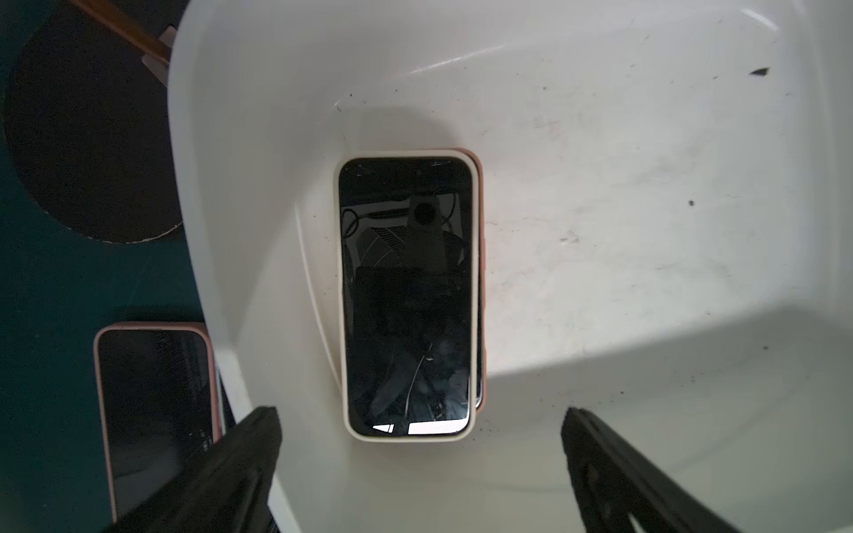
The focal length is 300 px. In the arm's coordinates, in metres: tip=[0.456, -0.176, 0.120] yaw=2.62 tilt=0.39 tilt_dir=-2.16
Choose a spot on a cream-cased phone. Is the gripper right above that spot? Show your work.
Cream-cased phone: pixel (405, 296)
Going straight down, the gripper lands at: (418, 346)
Error right in the image ≈ -0.007 m
Error up in the image ≈ 0.026 m
Image right, in the arm's axes = (cos(yaw), sin(yaw)) = (cos(2.62), sin(2.62)) = (-0.867, 0.498)
Image up, in the arm's axes = (-sin(yaw), cos(yaw)) = (-0.498, -0.867)
Move = error right × image right + error up × image up = -0.007 × (-0.867, 0.498) + 0.026 × (-0.498, -0.867) = (-0.007, -0.026) m
New position = tip + move = (0.456, -0.176) + (-0.007, -0.026) = (0.449, -0.202) m
Length of the move = √((-0.007)² + (-0.026)²) = 0.027 m
Lined up (within 0.02 m)? 0.027 ≥ 0.02, so no
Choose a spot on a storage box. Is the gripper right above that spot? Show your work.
Storage box: pixel (600, 208)
Going straight down, the gripper lands at: (418, 346)
Error right in the image ≈ 0.117 m
Error up in the image ≈ 0.071 m
Image right, in the arm's axes = (cos(yaw), sin(yaw)) = (cos(2.62), sin(2.62)) = (-0.867, 0.498)
Image up, in the arm's axes = (-sin(yaw), cos(yaw)) = (-0.498, -0.867)
Move = error right × image right + error up × image up = 0.117 × (-0.867, 0.498) + 0.071 × (-0.498, -0.867) = (-0.137, -0.003) m
New position = tip + move = (0.456, -0.176) + (-0.137, -0.003) = (0.319, -0.179) m
Length of the move = √((-0.137)² + (-0.003)²) = 0.137 m
Lined up (within 0.02 m)? 0.137 ≥ 0.02, so no
